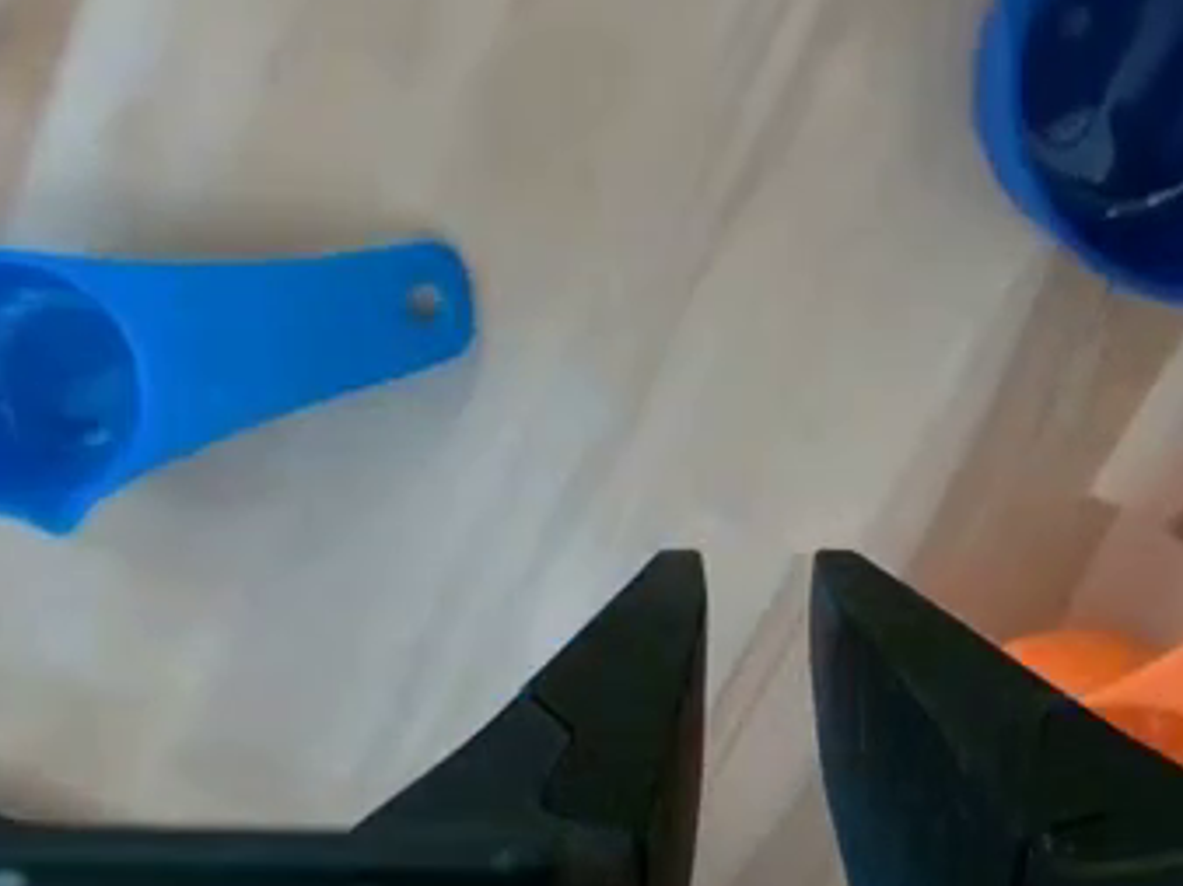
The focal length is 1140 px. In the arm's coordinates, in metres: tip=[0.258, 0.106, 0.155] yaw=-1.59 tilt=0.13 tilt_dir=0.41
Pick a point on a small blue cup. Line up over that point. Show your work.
Small blue cup: at (68, 379)
Spot straight below the gripper: (748, 329)
Offset right in the image: about -0.167 m
Offset up in the image: about -0.012 m
Image right, in the arm's axes = (cos(yaw), sin(yaw)) = (cos(-1.59), sin(-1.59)) = (-0.019, -1.000)
Image up, in the arm's axes = (-sin(yaw), cos(yaw)) = (1.000, -0.019)
Move = offset right * image right + offset up * image up = -0.167 * (-0.019, -1.000) + (-0.012) * (1.000, -0.019) = (-0.009, 0.167) m
Goal = tip + move = (0.258, 0.106) + (-0.009, 0.167) = (0.249, 0.273) m
Distance to move = sqrt((-0.009)^2 + 0.167^2) = 0.167 m
Lined up before the move (within 0.02 m)? 0.167 >= 0.02, so no
